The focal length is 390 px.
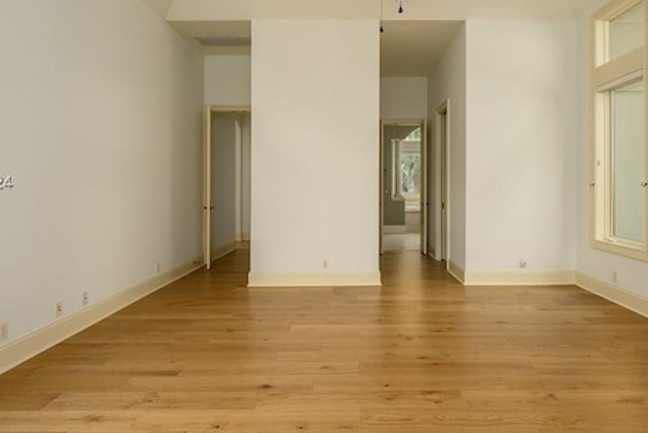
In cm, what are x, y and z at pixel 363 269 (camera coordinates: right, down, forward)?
(51, 63, 481)

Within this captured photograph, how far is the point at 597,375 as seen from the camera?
244cm

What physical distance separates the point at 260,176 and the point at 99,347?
2369 mm

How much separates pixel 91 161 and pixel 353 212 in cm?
274

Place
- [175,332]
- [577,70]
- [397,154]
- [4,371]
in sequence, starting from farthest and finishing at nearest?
1. [397,154]
2. [577,70]
3. [175,332]
4. [4,371]

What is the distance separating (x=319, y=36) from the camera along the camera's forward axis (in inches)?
181

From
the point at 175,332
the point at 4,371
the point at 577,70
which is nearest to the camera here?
the point at 4,371

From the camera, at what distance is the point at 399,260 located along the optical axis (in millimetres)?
6534

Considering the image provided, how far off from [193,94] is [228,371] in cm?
436

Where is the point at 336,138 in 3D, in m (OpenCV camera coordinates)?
(0.18, -0.97, 4.70)

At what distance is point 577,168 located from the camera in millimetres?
4436

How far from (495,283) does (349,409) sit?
3.14 meters

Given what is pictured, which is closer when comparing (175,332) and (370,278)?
(175,332)

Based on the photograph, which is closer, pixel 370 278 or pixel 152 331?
pixel 152 331

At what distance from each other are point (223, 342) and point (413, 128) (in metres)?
9.48

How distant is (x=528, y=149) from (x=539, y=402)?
10.6 feet

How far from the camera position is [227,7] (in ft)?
15.1

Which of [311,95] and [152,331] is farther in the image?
[311,95]

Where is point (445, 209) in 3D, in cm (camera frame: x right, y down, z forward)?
(188, -12, 576)

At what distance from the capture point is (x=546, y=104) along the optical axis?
442cm

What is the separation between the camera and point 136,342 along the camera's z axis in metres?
3.29

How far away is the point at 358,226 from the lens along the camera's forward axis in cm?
479

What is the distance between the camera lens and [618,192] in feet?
13.2
